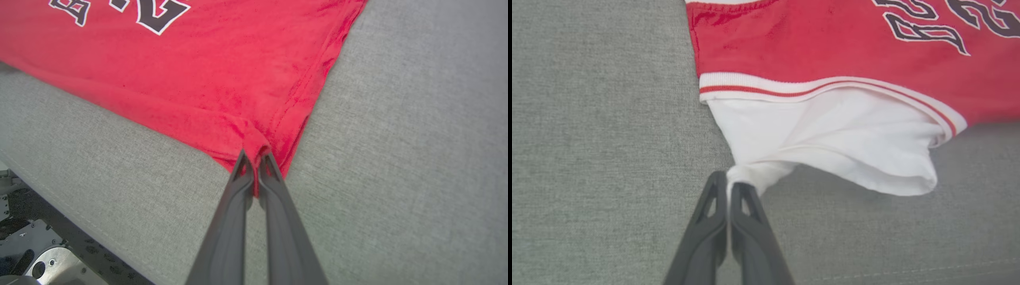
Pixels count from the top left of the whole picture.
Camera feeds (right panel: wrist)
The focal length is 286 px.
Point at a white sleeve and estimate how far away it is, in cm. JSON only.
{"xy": [835, 138], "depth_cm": 15.0}
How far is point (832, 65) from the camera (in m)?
0.197
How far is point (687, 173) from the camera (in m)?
0.161
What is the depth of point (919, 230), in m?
0.175
